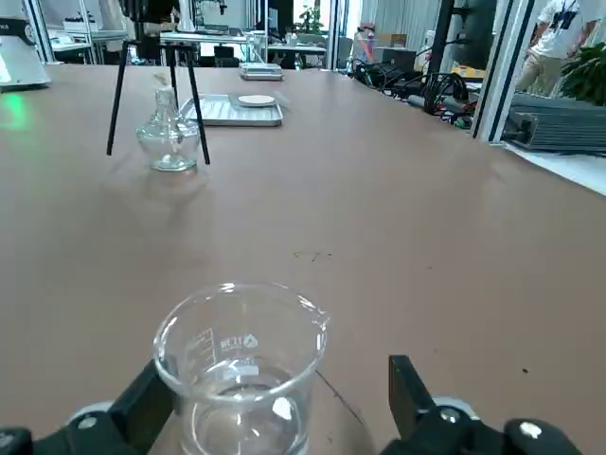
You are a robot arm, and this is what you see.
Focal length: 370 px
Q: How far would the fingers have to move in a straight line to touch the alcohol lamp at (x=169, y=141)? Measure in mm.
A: around 362 mm
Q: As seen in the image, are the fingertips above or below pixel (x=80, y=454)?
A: above
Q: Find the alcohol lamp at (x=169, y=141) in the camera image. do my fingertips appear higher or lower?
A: lower
